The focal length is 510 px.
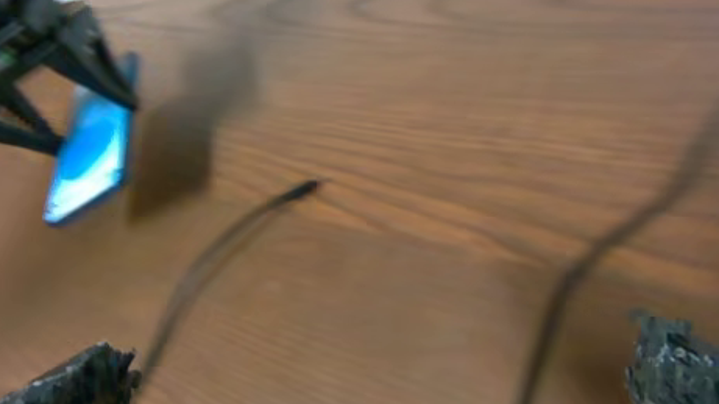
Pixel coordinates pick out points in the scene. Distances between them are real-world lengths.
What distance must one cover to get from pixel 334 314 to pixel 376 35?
10.65 inches

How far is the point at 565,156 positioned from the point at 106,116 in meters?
0.334

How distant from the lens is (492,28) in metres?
0.411

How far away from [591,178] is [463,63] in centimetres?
14.9

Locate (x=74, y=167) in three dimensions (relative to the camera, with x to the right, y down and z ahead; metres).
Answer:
(-0.211, -0.025, 0.373)

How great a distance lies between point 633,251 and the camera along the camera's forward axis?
0.869ft

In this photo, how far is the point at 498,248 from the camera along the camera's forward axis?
293mm

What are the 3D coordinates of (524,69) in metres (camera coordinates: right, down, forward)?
(0.122, -0.098, 0.371)

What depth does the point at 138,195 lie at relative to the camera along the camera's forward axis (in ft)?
1.447

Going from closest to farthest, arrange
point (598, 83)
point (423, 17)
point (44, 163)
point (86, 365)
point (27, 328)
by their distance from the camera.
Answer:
point (86, 365) → point (598, 83) → point (27, 328) → point (423, 17) → point (44, 163)

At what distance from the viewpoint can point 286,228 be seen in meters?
0.359

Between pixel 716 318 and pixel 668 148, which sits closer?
pixel 716 318

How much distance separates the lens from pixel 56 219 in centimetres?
35.2

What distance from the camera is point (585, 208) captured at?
290 mm

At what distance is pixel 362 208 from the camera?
1.137 feet

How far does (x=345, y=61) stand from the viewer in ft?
1.485

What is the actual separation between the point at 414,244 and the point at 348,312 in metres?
0.058

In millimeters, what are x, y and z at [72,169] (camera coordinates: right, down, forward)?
(-212, -24, 373)

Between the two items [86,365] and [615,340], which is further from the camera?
[615,340]

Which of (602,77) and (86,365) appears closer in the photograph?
(86,365)

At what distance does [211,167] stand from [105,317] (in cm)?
14.2

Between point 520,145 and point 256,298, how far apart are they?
200 millimetres

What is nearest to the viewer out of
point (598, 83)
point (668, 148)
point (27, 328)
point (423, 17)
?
point (668, 148)
